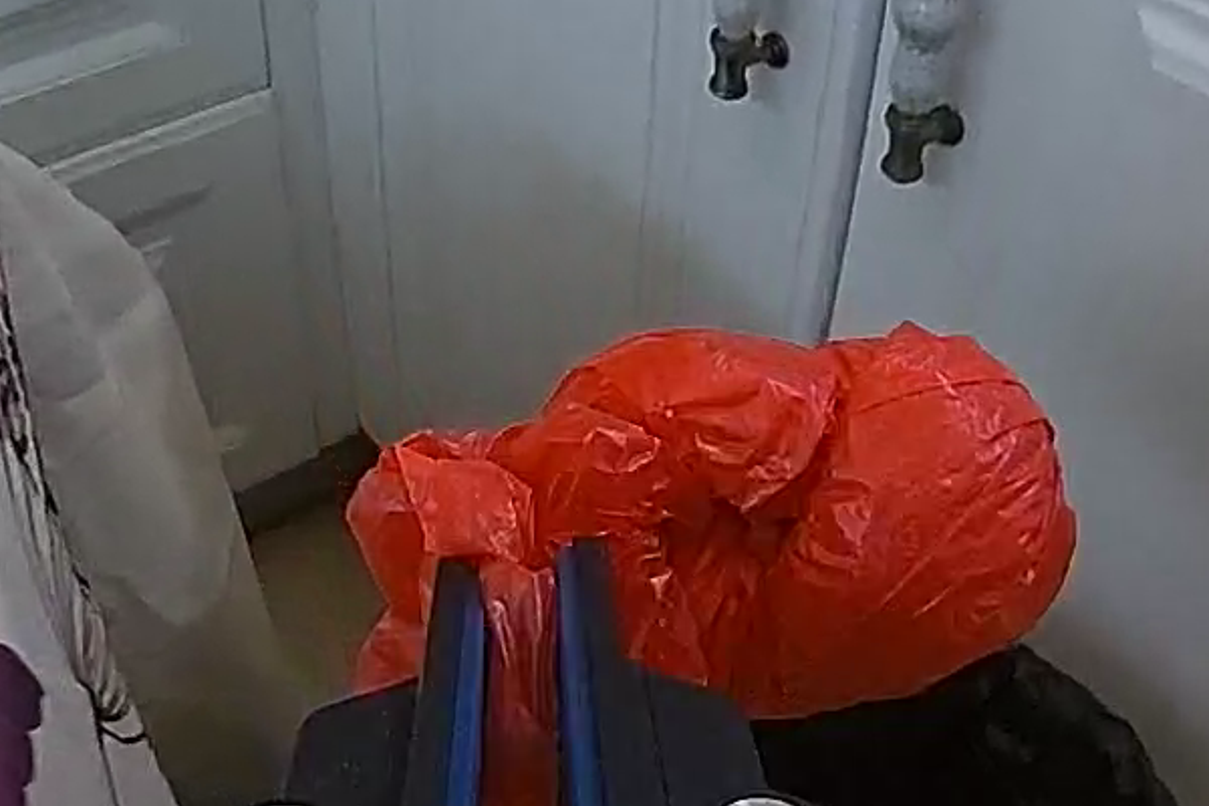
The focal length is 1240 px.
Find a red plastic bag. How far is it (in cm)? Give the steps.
Location: (819, 520)
Edges: (606, 354), (780, 715)
Size in pixels = sqrt((780 - 606)^2 + (715 - 354)^2) = 401 px
True size ≈ 4.4 cm
Depth = focal length * true size / size in pixels = 1240 * 4.4 / 401 = 13.6 cm
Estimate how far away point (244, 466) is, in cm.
90.6
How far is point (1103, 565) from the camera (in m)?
0.388
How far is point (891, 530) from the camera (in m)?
0.124
